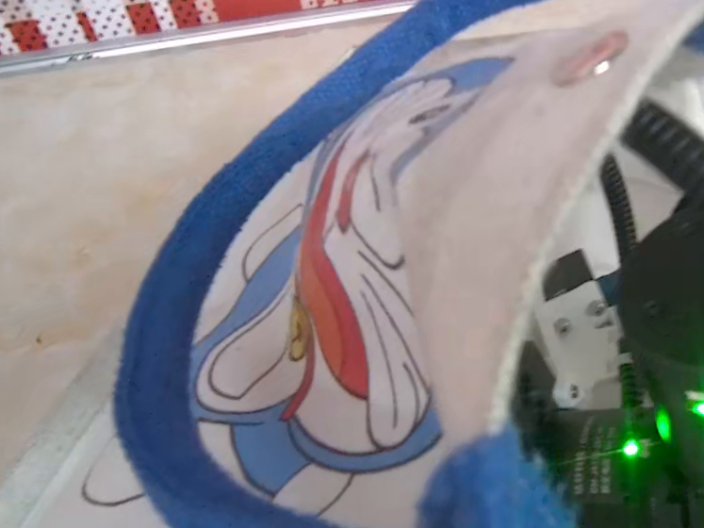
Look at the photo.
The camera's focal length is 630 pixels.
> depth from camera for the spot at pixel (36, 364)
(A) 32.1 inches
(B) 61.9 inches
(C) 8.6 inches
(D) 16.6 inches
D
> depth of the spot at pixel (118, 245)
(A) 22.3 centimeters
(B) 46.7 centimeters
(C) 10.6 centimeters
B
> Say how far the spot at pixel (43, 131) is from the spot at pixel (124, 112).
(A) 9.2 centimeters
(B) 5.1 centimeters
B
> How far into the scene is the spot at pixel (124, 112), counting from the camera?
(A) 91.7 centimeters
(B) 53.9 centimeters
B
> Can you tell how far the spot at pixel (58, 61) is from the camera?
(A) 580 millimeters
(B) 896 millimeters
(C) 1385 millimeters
A
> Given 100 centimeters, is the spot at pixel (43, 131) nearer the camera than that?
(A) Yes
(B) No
A
